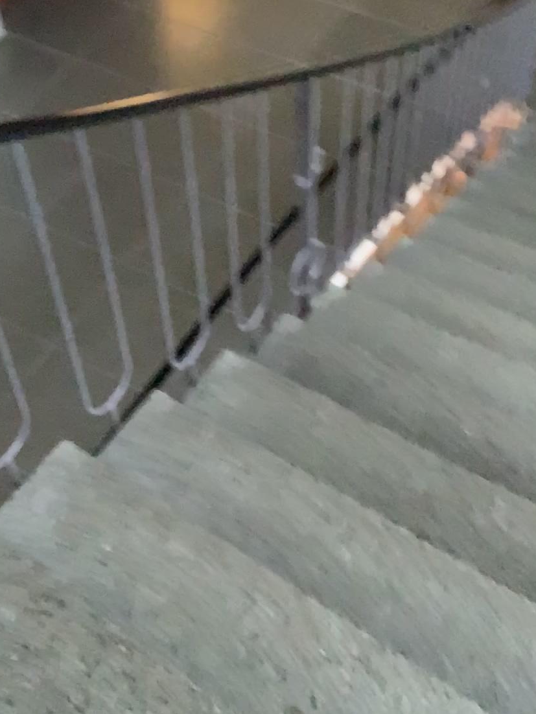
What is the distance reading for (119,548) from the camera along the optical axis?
2083 millimetres

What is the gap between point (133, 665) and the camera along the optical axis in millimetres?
1797

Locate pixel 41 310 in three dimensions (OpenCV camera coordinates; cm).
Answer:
(-42, -9, 191)

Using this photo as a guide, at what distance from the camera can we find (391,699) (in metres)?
1.90

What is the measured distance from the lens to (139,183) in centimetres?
200

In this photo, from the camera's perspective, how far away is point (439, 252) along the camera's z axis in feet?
12.7

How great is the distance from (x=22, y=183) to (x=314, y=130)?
1174 millimetres

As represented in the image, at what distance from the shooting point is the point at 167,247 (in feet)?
7.26

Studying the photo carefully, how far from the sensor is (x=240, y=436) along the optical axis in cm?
253

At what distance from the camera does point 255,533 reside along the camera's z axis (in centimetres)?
227

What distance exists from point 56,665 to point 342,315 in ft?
5.48

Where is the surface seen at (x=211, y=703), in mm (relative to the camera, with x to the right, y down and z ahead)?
(-97, 585, 1814)

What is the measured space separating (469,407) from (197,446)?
0.88m

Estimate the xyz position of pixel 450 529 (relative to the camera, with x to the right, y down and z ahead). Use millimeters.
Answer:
(414, 390, 2448)

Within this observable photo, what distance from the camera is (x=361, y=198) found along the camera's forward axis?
324 centimetres
